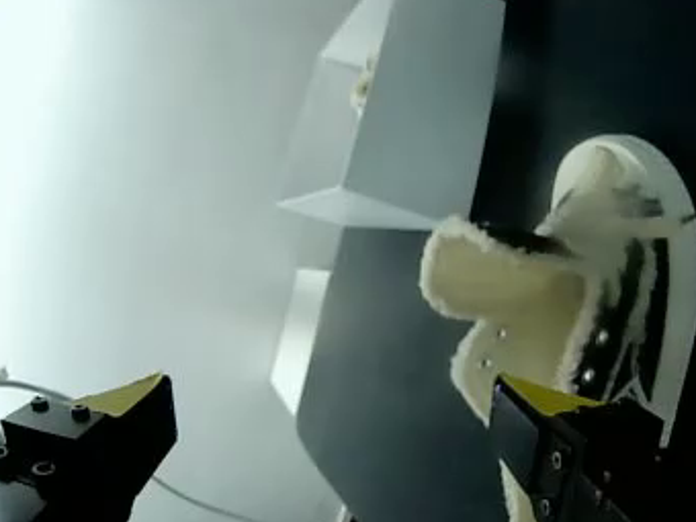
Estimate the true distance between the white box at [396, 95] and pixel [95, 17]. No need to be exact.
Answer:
168 cm
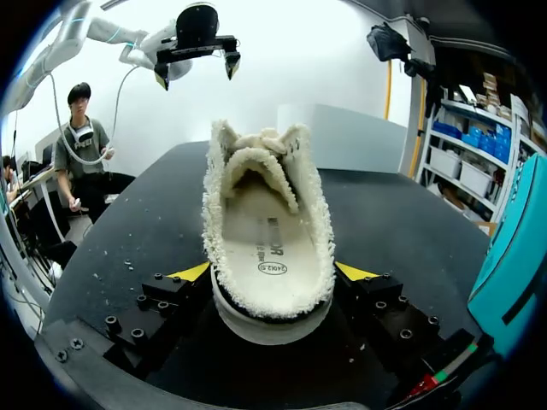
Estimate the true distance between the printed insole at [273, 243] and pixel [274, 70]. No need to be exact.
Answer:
161 cm
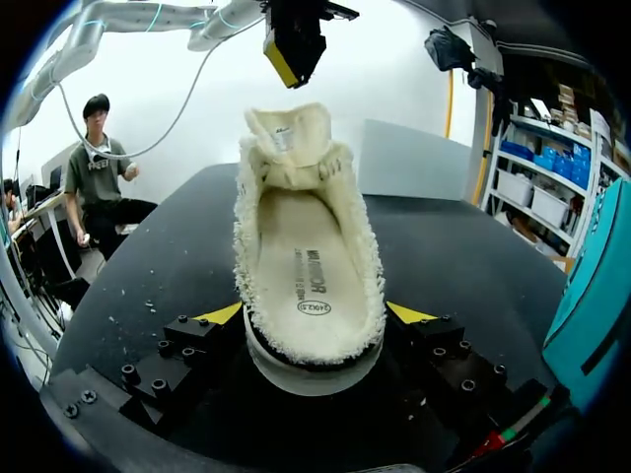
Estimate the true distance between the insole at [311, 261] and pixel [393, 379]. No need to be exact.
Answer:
9 cm
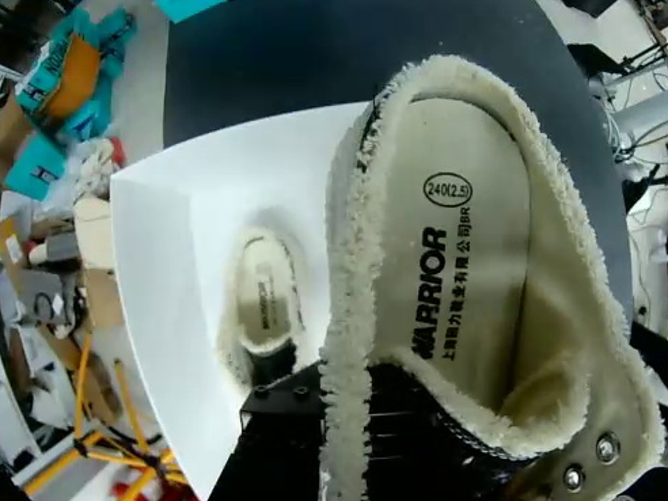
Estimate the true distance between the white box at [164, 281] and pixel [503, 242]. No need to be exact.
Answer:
31 cm
